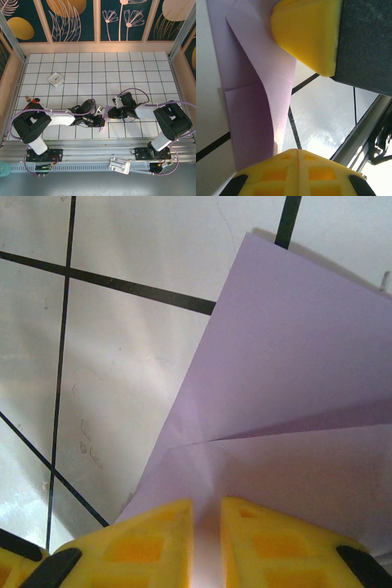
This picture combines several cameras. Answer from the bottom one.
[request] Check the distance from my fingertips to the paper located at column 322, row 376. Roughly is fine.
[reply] about 0.05 m
